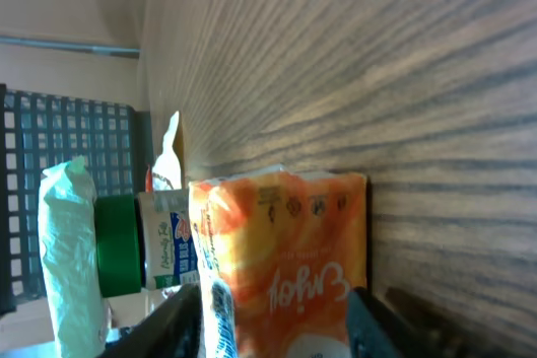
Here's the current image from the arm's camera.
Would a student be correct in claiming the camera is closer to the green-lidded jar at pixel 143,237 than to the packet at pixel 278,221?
no

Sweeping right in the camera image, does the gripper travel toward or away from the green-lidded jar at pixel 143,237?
away from

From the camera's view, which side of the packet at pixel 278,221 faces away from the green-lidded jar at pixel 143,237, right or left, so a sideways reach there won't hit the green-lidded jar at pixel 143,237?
right

